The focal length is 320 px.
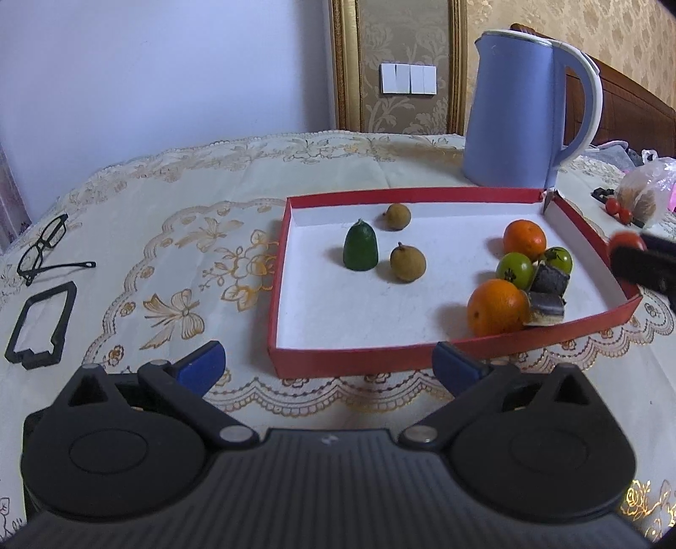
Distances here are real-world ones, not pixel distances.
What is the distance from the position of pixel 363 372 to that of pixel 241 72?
884 millimetres

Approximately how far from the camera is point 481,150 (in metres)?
0.378

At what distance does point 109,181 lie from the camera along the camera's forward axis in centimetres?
53.1

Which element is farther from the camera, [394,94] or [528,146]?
[394,94]

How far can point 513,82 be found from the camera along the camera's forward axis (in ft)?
0.962

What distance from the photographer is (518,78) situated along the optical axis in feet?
0.934

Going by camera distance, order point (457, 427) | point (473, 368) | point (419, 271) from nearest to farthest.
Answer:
point (457, 427) < point (473, 368) < point (419, 271)

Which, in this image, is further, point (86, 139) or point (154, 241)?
point (86, 139)

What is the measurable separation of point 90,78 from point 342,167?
0.885m

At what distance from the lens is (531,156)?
33.2 cm

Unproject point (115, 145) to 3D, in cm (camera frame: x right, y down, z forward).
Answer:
(-67.8, -38.7, 77.8)

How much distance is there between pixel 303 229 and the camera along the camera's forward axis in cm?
32.2

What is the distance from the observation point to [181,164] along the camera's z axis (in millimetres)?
533

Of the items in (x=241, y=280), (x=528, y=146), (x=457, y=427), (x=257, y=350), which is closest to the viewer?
(x=457, y=427)

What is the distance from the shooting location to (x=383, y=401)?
176 millimetres

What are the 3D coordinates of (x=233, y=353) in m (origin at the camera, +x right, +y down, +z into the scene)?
(-0.067, 0.060, 0.208)

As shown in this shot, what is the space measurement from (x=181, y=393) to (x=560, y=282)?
25.2 centimetres

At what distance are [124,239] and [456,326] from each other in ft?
1.260

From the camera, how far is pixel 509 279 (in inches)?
8.50

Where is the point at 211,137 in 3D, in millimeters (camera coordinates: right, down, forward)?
(-354, -393, 847)

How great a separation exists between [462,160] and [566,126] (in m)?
0.852

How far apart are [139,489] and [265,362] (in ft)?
0.540

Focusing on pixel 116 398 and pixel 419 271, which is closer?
pixel 116 398
